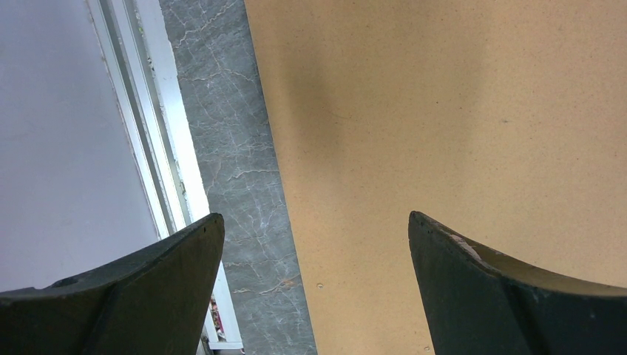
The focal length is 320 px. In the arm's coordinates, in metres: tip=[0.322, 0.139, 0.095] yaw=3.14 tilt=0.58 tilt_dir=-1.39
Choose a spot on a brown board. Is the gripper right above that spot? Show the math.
Brown board: at (447, 103)
Where the gripper would land: (328, 169)
Error right in the picture ≈ 0.076 m
Error up in the picture ≈ 0.047 m
Picture right, in the arm's axes = (cos(yaw), sin(yaw)) = (cos(3.14), sin(3.14)) = (-1.000, 0.002)
Picture up, in the arm's axes = (-sin(yaw), cos(yaw)) = (-0.002, -1.000)
Move = error right × picture right + error up × picture up = 0.076 × (-1.000, 0.002) + 0.047 × (-0.002, -1.000) = (-0.076, -0.047) m
New position = tip + move = (0.322, 0.139) + (-0.076, -0.047) = (0.246, 0.092) m
Length of the move = √((-0.076)² + (-0.047)²) = 0.089 m
Lined up (within 0.02 m)? 0.089 ≥ 0.02, so no
